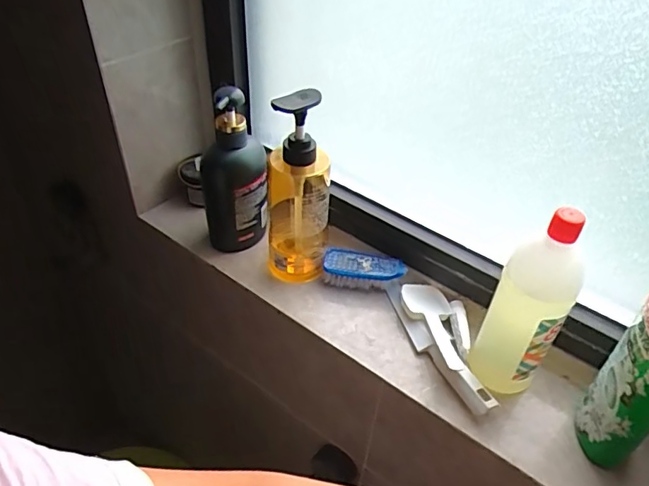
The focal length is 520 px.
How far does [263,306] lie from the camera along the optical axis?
0.60 m

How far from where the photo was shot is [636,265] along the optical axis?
46.2 cm

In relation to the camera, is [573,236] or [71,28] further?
[71,28]

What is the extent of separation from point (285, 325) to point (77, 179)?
395 millimetres

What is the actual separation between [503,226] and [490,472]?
24.1 cm

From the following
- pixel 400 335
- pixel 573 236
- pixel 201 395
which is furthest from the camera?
pixel 201 395

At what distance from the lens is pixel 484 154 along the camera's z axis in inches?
20.23

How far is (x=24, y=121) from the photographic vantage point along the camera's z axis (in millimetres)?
735

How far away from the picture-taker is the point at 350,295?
60.9 cm

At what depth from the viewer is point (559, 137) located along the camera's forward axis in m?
0.45

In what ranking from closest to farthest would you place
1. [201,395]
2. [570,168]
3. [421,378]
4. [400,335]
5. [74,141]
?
[570,168], [421,378], [400,335], [74,141], [201,395]

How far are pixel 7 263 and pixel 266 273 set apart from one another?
52.0 cm

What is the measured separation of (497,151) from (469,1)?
13.9cm

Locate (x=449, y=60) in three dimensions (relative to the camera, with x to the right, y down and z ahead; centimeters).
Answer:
(11.6, -17.0, 48.2)

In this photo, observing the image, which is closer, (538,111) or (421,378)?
(538,111)

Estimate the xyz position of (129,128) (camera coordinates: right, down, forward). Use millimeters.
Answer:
(-247, -144, 655)

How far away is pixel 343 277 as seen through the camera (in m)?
0.60

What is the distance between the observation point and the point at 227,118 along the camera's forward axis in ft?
1.84

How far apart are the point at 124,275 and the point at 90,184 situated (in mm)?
157

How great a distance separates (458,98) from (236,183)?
253 mm

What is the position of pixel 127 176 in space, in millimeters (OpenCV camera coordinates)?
(-257, -86, 679)

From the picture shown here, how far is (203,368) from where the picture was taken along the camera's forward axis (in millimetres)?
808

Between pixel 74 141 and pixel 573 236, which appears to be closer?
pixel 573 236
